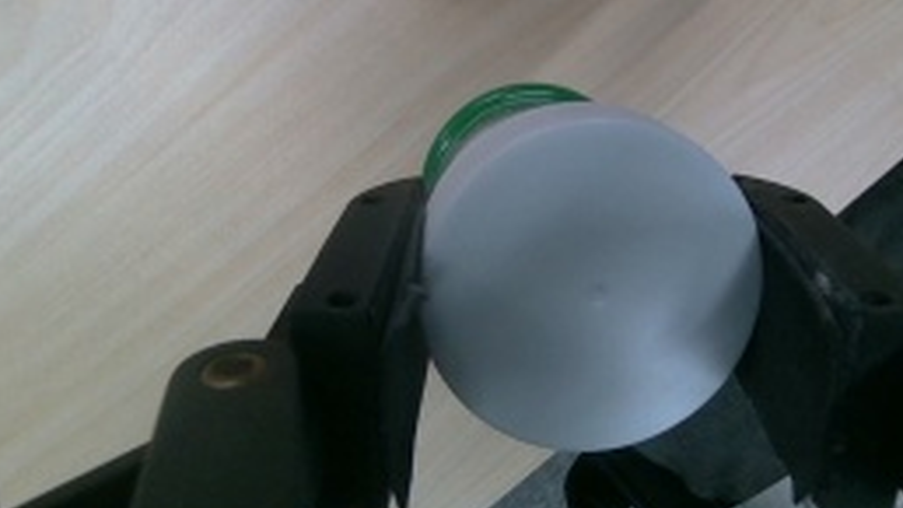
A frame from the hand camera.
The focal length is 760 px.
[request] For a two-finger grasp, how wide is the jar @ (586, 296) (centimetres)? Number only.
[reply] 4.1
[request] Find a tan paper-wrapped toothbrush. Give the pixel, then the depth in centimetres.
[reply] not in the image
